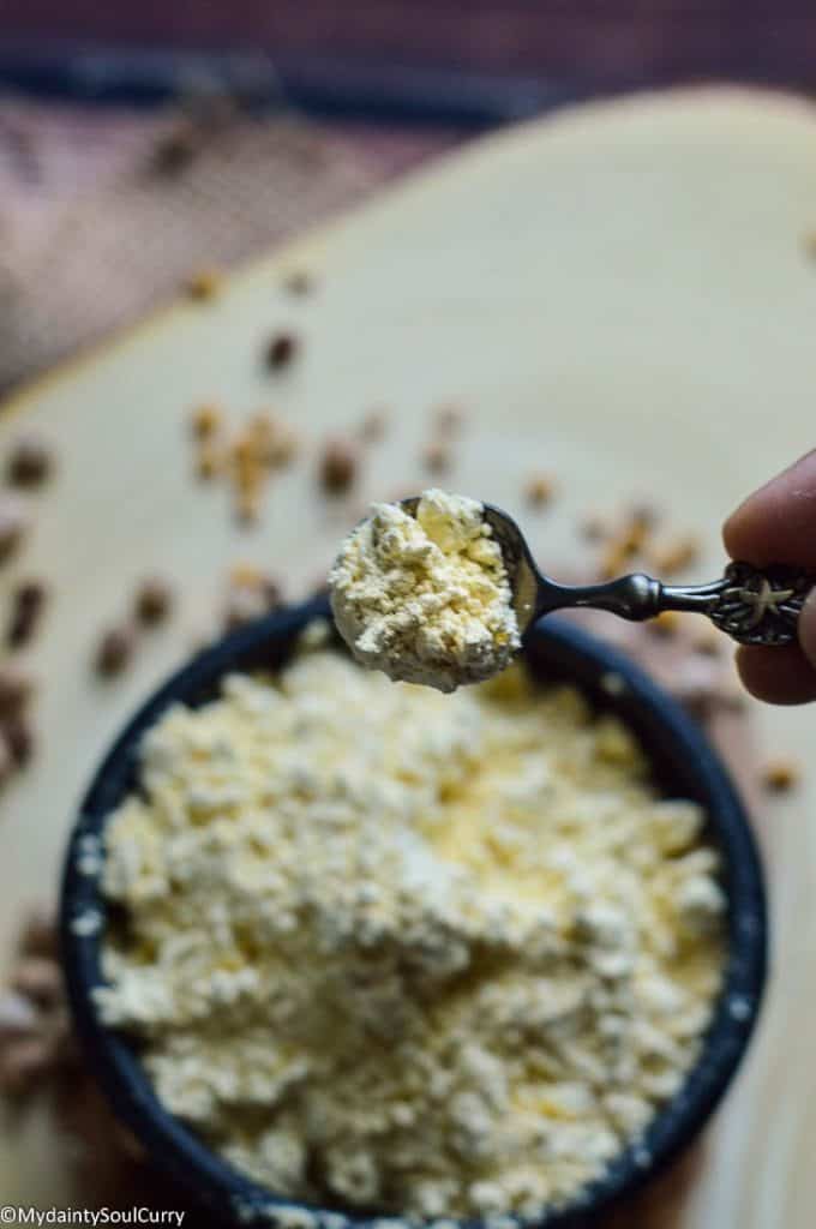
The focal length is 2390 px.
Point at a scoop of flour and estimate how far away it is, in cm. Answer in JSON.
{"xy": [425, 594], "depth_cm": 33.3}
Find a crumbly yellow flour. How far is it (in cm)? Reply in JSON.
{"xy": [407, 934], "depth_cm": 36.8}
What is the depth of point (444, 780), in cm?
39.5
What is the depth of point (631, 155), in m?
0.471
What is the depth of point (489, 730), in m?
0.409
